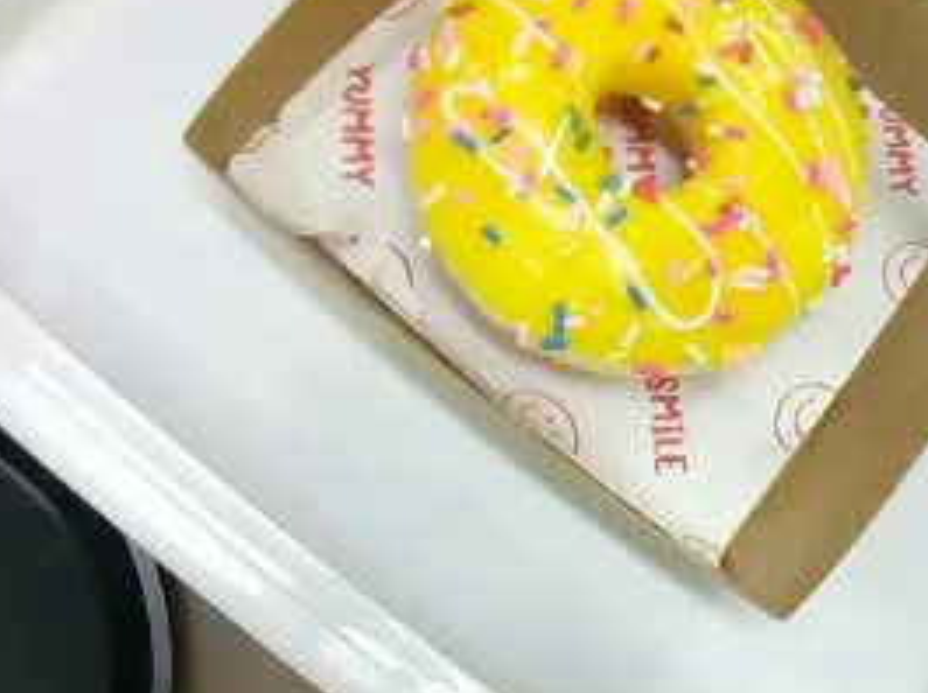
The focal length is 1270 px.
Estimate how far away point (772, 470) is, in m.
0.263
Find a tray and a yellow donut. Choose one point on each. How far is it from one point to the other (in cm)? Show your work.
Tray: at (260, 432), depth ≈ 23.9 cm
Yellow donut: at (618, 274), depth ≈ 22.7 cm
Gap in the image plane ≈ 7.5 cm
Depth gap = 23.9 − 22.7 = 1.2 cm
Straight-line distance = √(gap in the image plane² + depth gap²) = √(7.5² + 1.2²) = 7.6 cm
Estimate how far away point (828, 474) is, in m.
0.254
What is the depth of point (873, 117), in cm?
28.2
